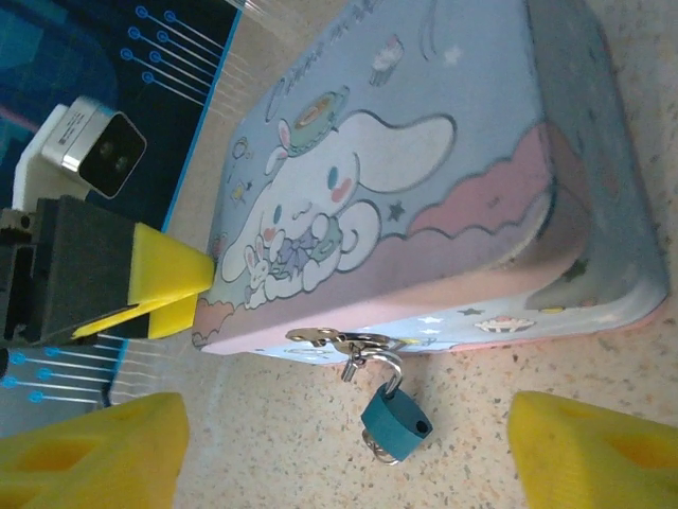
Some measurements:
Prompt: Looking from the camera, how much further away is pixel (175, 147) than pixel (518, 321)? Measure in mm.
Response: Approximately 607 millimeters.

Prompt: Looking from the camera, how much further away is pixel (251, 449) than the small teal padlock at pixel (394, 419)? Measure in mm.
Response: Approximately 112 millimeters.

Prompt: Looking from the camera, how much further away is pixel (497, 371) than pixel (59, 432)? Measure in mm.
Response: Approximately 78 millimeters.

